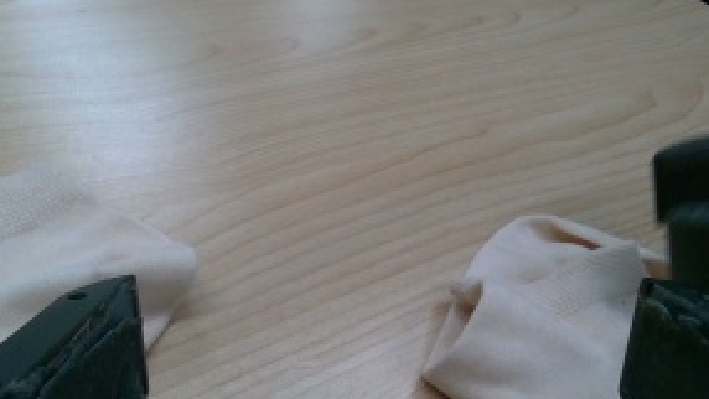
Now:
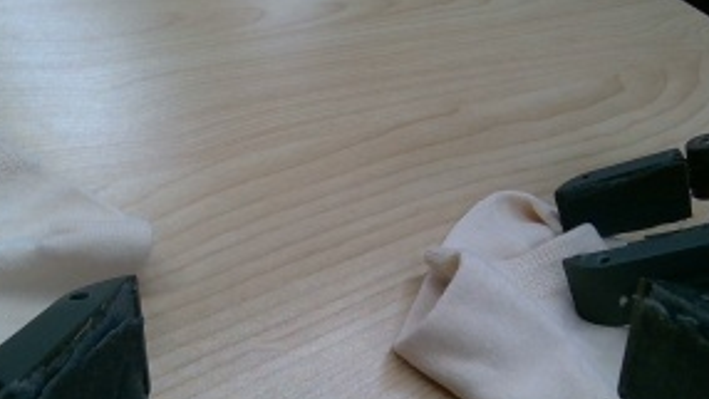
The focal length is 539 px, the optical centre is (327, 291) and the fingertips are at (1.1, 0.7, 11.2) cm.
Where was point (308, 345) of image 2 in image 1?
[343, 363]
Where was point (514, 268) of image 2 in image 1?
[540, 291]
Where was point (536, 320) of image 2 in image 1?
[566, 342]
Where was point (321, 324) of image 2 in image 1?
[355, 343]
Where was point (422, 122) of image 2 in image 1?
[453, 144]
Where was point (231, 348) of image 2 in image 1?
[270, 365]
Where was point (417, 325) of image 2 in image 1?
[445, 353]
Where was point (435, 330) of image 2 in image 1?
[462, 358]
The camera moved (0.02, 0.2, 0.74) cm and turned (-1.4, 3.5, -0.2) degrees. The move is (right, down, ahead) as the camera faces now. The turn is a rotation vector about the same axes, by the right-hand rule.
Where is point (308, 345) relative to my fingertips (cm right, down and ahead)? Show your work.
Same point in image 1: (343, 363)
Lens distortion: small
Corrected for the turn = (343, 363) rotated by (1.4, -3.5, 0.2) degrees = (310, 350)
Disparity in y = 350 - 345 = 5 px, too small to triangulate
Depth by eye ≈ 14.5 cm
Right of the camera = (x - centre x) · depth / focal length = (308 - 327) · 14.5 / 539 = -0.5 cm
Down from the camera = (y - centre y) · depth / focal length = (345 - 291) · 14.5 / 539 = 1.5 cm
From the fingertips = (right, down, depth) - fingertips = (-0.5, 1.5, 14.5) - (1.1, 0.7, 11.2) = (-1.6, 0.8, 3.3) cm
Is that point where the fingertips would close? no
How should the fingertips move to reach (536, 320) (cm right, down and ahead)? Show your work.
Same point in image 1: (566, 342)
Lens distortion: small, but the shift is too small to rely on once the turn is undone
Depth by eye ≈ 15.1 cm
Right of the camera = (x - centre x) · depth / focal length = (536 - 327) · 15.1 / 539 = 5.9 cm
Down from the camera = (y - centre y) · depth / focal length = (320 - 291) · 15.1 / 539 = 0.8 cm
From the fingertips = (right, down, depth) - fingertips = (5.9, 0.8, 15.1) - (1.1, 0.7, 11.2) = (4.8, 0.1, 3.9) cm
Is that point where the fingertips would close? no
